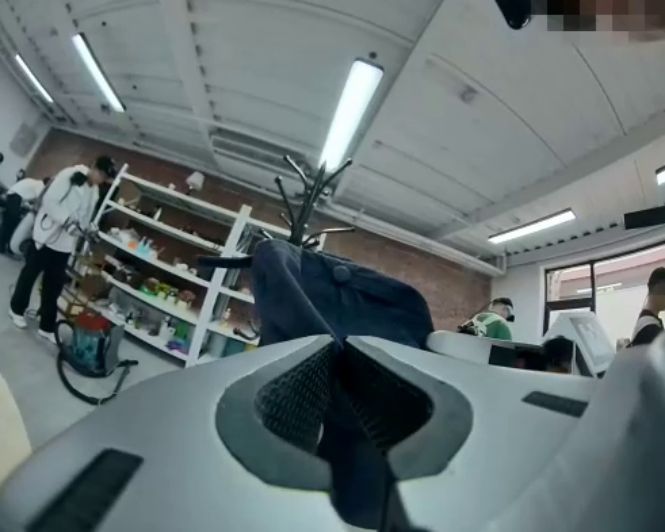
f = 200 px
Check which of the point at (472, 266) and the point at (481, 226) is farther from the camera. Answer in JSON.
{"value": "point at (472, 266)"}
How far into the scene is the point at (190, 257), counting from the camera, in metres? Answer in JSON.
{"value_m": 2.54}
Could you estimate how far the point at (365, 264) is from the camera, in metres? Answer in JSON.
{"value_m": 3.23}
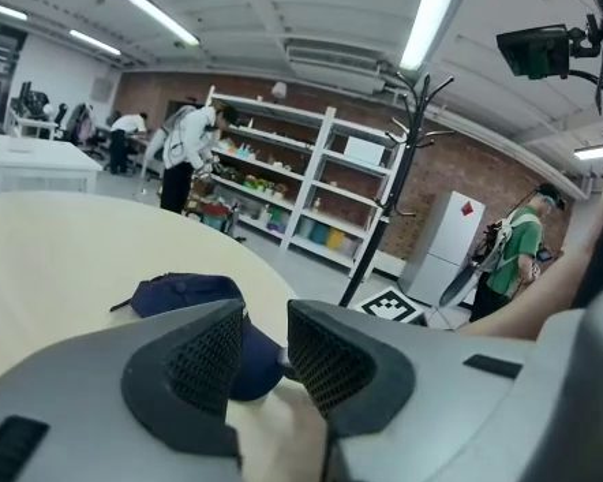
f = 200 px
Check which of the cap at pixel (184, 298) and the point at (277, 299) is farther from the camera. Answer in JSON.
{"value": "point at (277, 299)"}
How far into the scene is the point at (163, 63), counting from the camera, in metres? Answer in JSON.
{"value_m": 3.08}
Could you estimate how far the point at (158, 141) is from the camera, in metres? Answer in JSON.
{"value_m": 1.72}
